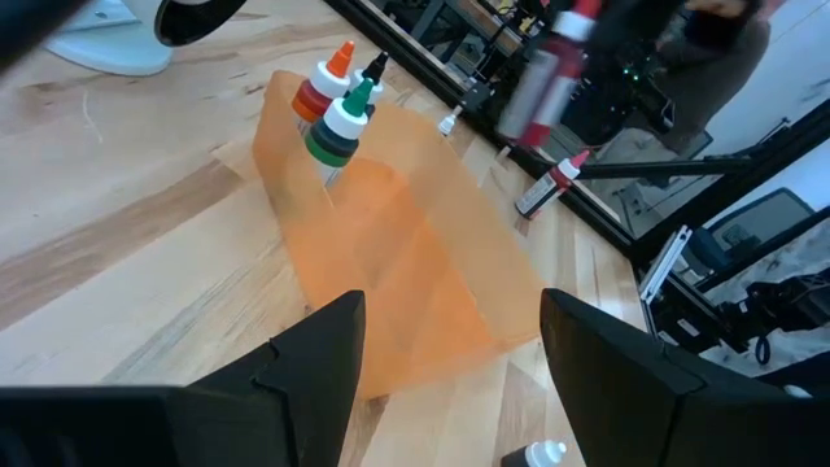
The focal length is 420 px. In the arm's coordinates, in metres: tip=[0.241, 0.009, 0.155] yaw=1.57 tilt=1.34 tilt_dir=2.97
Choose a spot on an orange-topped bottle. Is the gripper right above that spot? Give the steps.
Orange-topped bottle: at (324, 86)
Where the gripper would land: below the image
Error right in the image ≈ -0.057 m
Error up in the image ≈ 0.239 m
Image right, in the arm's axes = (cos(yaw), sin(yaw)) = (cos(1.57), sin(1.57)) = (0.001, 1.000)
Image up, in the arm's axes = (-sin(yaw), cos(yaw)) = (-1.000, 0.001)
Move = error right · image right + error up · image up = -0.057 · (0.001, 1.000) + 0.239 · (-1.000, 0.001) = (-0.239, -0.057) m
Goal = tip + move = (0.241, 0.009) + (-0.239, -0.057) = (0.002, -0.048) m
Length of the move = √((-0.239)² + (-0.057)²) = 0.246 m
Lined up (within 0.02 m)? 0.246 ≥ 0.02, so no
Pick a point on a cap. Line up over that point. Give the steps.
Cap: at (341, 59)
Where the gripper would land: below the image
Error right in the image ≈ -0.056 m
Error up in the image ≈ 0.246 m
Image right, in the arm's axes = (cos(yaw), sin(yaw)) = (cos(1.57), sin(1.57)) = (0.001, 1.000)
Image up, in the arm's axes = (-sin(yaw), cos(yaw)) = (-1.000, 0.001)
Move = error right · image right + error up · image up = -0.056 · (0.001, 1.000) + 0.246 · (-1.000, 0.001) = (-0.246, -0.056) m
Goal = tip + move = (0.241, 0.009) + (-0.246, -0.056) = (-0.005, -0.047) m
Length of the move = √((-0.246)² + (-0.056)²) = 0.252 m
Lined up already (within 0.02 m)? 0.252 ≥ 0.02, so no
